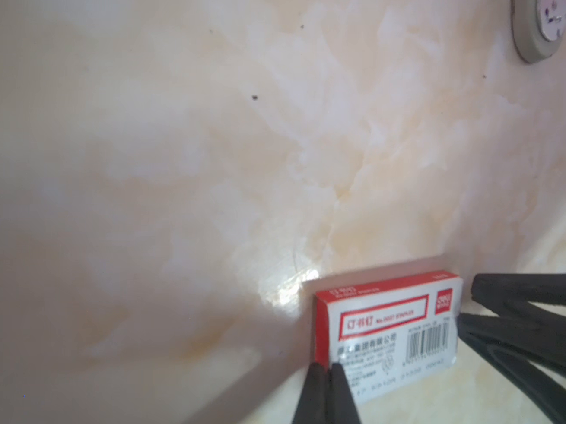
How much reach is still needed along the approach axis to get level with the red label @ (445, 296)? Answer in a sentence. Projected onto the approach axis, the distance from the fingertips to the red label @ (445, 296) comes to 32 millimeters.
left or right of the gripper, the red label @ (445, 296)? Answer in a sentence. From the hand's current position, the red label @ (445, 296) is to the right.
